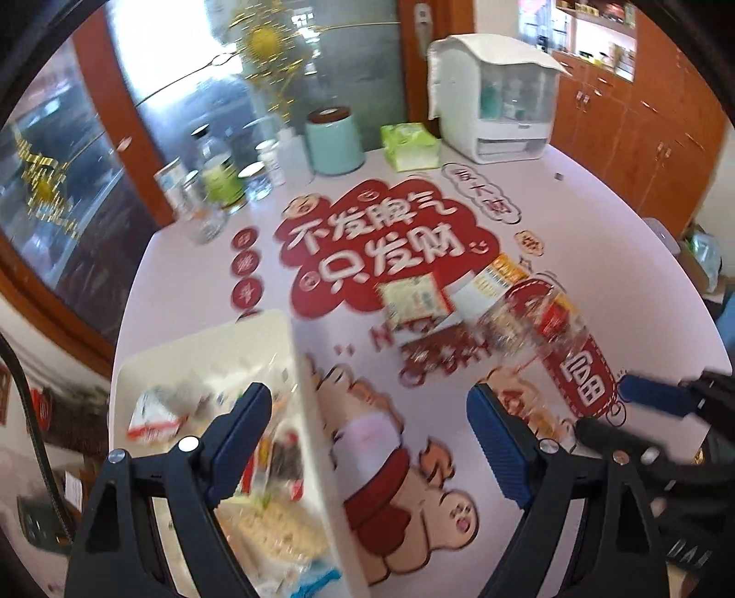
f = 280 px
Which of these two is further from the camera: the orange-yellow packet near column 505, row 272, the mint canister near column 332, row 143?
The mint canister
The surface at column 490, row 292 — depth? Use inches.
12.7 inches
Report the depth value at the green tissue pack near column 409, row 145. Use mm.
480 millimetres
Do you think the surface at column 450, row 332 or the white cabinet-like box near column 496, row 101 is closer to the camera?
The surface at column 450, row 332
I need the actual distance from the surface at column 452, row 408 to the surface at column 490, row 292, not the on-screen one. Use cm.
14.7 centimetres
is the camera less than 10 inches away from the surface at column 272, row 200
No
